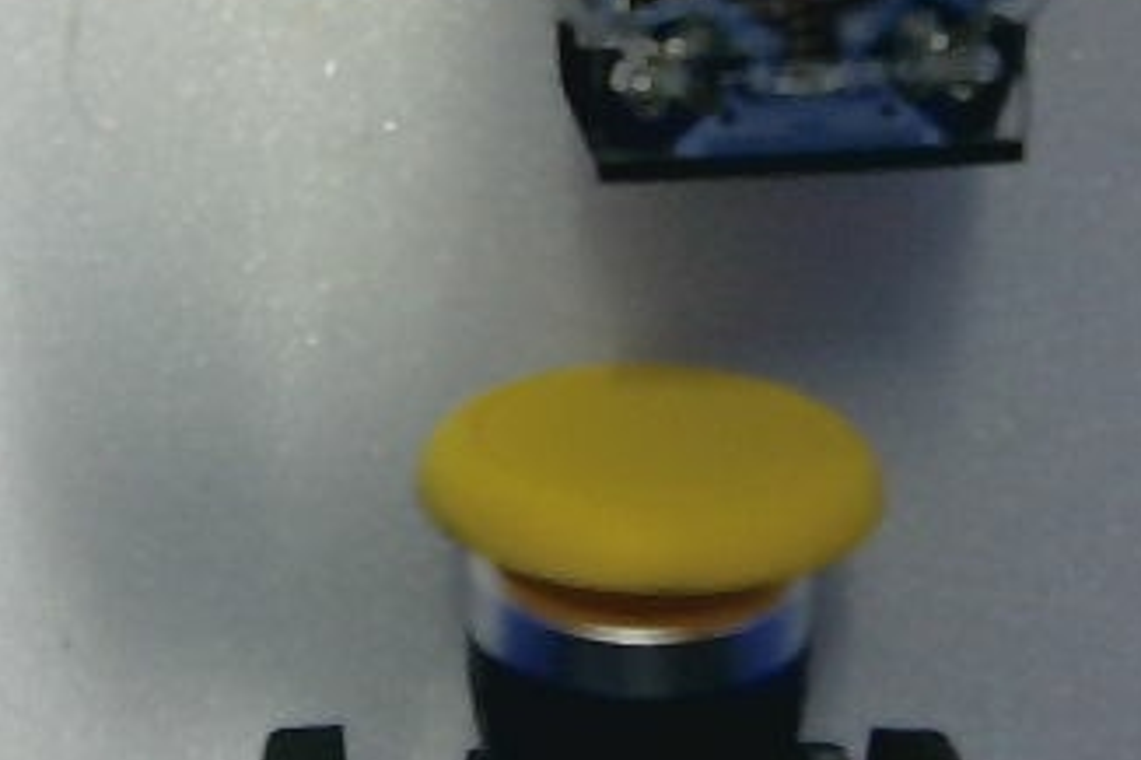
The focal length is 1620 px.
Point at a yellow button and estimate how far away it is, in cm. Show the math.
Pixel: (635, 481)
Endpoints: (421, 479), (880, 479)
Apparent span = 880 - 421 = 459 px
Real span ~ 3.8 cm
Depth = focal length * real span / apparent span = 1620 * 3.8 / 459 = 13.4 cm
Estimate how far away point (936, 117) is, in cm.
12.1
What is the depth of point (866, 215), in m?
0.152
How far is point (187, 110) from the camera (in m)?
0.151
